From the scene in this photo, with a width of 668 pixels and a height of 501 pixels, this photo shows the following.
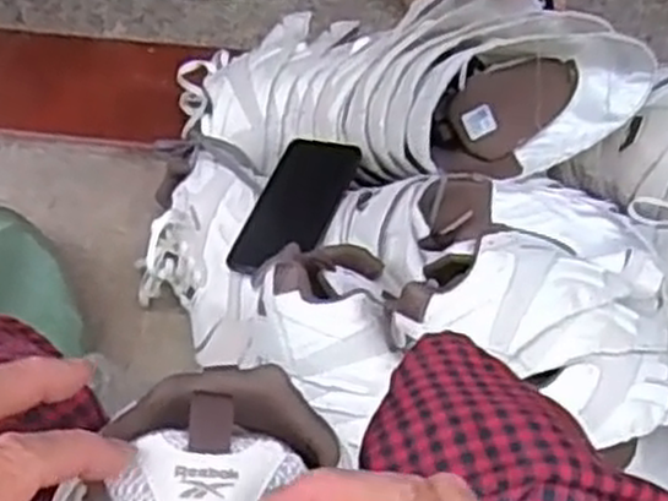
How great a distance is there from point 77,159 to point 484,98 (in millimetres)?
463

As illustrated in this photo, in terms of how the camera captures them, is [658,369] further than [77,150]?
No

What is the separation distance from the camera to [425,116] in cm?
85.2

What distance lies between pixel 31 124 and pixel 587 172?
0.64 metres

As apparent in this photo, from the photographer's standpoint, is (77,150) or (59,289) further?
(77,150)

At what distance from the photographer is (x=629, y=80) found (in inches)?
34.63

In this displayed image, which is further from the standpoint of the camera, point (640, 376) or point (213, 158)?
point (213, 158)

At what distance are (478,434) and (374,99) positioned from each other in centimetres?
55.8

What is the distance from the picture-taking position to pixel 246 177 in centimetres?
90.7

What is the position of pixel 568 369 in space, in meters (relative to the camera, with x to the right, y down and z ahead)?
(0.158, 0.080, 0.648)

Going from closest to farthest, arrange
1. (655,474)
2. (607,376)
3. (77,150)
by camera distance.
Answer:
(607,376) → (655,474) → (77,150)

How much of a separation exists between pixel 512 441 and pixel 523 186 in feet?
1.66

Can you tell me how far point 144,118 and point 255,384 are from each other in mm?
838

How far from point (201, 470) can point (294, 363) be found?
1.193 ft

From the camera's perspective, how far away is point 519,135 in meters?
0.89

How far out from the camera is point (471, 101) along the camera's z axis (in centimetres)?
88.6

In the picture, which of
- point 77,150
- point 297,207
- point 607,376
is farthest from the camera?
point 77,150

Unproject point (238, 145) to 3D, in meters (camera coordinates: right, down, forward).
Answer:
(-0.093, -0.102, 0.935)

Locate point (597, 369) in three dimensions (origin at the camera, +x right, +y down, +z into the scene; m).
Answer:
(0.177, 0.080, 0.648)

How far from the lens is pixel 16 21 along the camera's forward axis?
4.096 feet

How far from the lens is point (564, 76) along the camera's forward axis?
0.89m

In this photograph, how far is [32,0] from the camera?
1.28 m

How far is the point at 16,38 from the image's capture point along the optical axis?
1.22 meters
